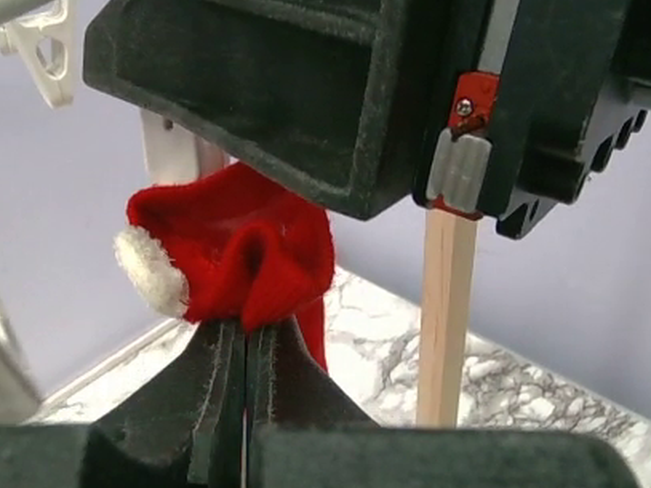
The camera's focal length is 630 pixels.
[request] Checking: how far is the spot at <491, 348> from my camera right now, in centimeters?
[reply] 67.1
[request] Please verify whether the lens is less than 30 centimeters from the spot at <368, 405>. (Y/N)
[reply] N
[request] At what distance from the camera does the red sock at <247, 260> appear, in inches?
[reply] 5.0
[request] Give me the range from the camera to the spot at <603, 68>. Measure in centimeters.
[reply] 6.6
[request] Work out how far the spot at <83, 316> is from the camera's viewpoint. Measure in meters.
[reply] 0.641
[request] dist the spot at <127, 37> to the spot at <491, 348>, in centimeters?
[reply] 60.6
